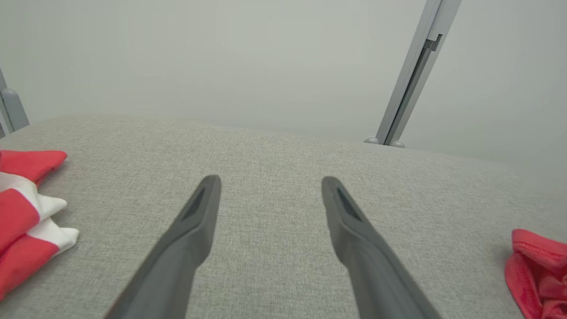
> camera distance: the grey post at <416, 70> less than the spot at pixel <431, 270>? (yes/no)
no
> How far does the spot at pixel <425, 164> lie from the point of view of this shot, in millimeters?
approx. 359 mm
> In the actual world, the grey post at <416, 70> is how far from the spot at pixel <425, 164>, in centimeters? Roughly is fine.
approx. 37 cm
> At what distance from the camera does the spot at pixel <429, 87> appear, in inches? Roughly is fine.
approx. 25 in
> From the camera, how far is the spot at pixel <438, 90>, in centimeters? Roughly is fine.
approx. 63 cm
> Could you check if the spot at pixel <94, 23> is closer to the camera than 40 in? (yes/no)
yes
